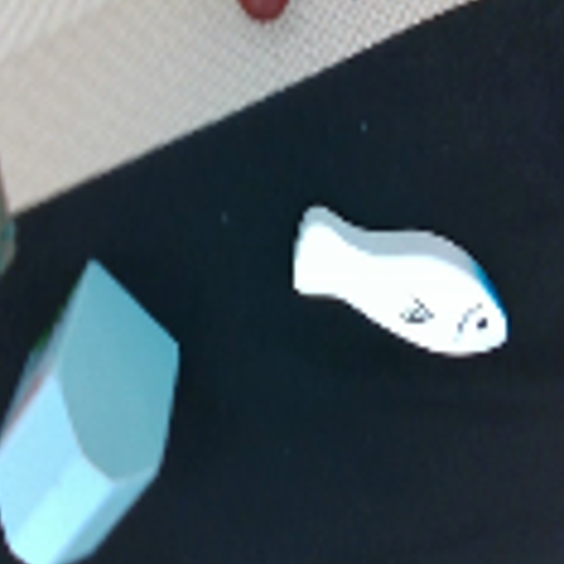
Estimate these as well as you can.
Let me know the depth of pixel column 228, row 103. Answer: Roughly 0.216 meters.
Is pixel column 291, row 118 at less than 0.1 meters from the camera? Answer: no
camera-to-dark table at column 378, row 484 minus camera-to-small white toy fish at column 402, row 286? Answer: Looks like 0.057 meters.
Not the pixel distance, the real one: how far is the small white toy fish at column 402, row 286 from pixel column 296, row 224? Answer: Around 0.046 meters, point to point.
Is pixel column 320, row 69 farther from the camera than pixel column 460, row 470? Answer: no
